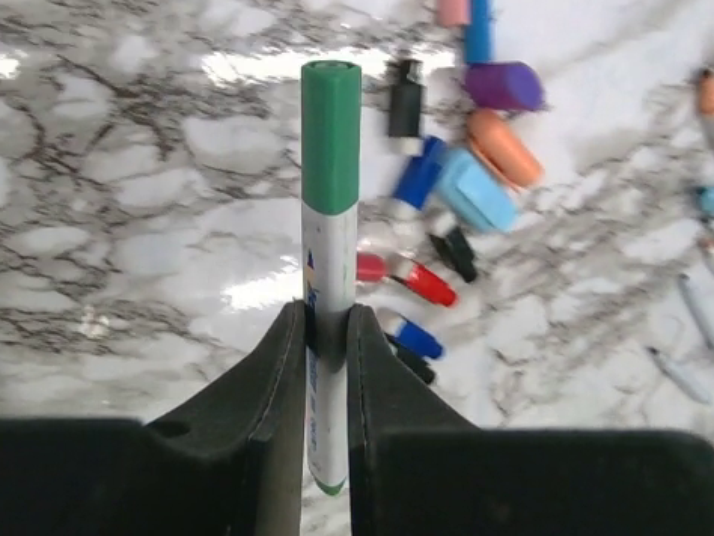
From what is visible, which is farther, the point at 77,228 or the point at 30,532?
the point at 77,228

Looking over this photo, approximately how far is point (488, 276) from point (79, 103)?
0.207 meters

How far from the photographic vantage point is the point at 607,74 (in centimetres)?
31.4

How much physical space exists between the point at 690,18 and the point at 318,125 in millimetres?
318

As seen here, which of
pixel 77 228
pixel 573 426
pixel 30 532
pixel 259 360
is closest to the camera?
pixel 30 532

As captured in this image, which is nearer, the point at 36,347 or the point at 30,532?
the point at 30,532

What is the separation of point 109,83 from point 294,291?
11.1cm

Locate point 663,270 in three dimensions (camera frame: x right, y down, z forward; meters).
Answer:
(0.197, 0.001, 0.378)

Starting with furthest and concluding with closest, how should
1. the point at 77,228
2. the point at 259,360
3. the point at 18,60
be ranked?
1. the point at 77,228
2. the point at 18,60
3. the point at 259,360

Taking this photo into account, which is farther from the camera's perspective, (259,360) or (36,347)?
(36,347)

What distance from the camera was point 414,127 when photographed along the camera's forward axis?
9.96 inches

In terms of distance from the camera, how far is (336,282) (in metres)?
0.136

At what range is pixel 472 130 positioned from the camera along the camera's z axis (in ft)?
0.889

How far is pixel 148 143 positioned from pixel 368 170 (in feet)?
0.308

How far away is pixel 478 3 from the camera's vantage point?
0.254m

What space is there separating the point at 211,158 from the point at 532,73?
142 mm

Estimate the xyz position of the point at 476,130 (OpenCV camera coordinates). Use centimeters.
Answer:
(5.5, -6.3, 26.8)

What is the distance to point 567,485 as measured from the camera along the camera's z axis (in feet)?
0.104

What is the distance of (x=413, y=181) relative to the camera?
26.1cm

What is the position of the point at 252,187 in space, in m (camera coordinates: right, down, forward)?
(-0.043, -0.033, 0.239)

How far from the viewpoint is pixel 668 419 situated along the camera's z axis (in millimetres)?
422

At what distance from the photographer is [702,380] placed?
1.414 feet

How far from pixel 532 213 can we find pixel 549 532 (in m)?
0.298
